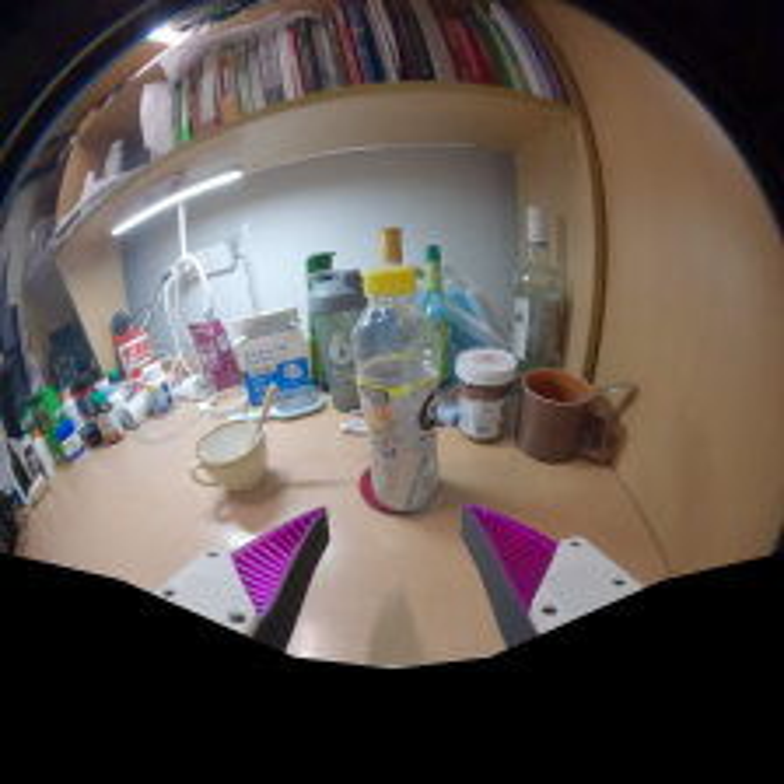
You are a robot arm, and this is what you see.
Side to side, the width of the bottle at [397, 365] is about 0.064 meters.
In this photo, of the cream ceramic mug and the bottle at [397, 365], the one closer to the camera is the bottle.
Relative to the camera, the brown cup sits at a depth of 0.337 meters.
